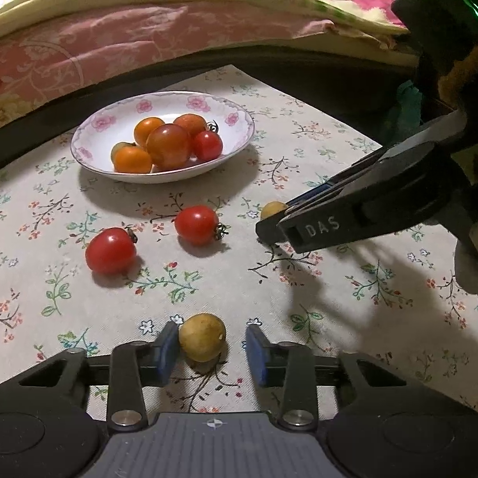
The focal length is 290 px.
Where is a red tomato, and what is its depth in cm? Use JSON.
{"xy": [196, 224], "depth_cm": 19.5}
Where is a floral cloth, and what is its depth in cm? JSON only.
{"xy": [1, 289], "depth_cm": 17.8}
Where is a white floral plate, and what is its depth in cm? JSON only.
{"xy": [109, 125], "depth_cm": 28.8}
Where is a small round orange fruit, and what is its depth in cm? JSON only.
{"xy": [131, 159], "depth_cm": 21.6}
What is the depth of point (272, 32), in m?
0.374
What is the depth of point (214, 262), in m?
0.202
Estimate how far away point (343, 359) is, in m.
0.089
